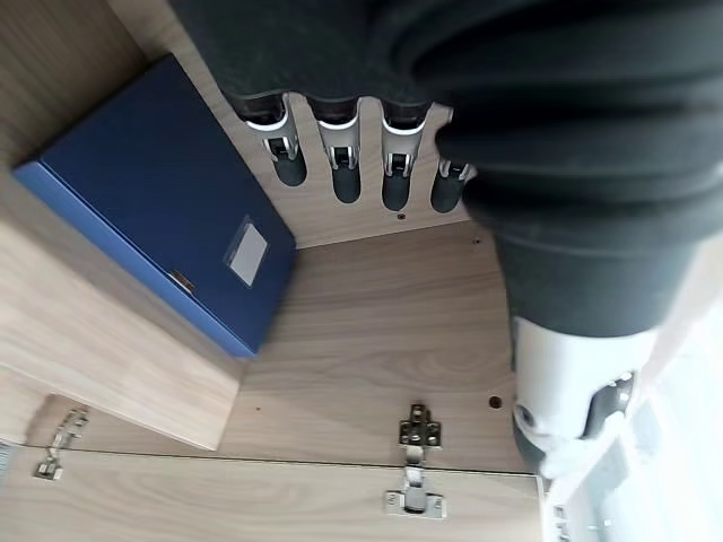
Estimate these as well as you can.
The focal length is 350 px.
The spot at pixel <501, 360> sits 0.396 meters from the camera.
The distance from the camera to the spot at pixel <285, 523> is 0.370 meters.
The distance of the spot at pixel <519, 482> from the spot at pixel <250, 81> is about 0.376 meters.
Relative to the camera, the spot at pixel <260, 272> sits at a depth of 0.504 meters.
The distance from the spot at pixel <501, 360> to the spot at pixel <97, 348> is 0.404 meters.
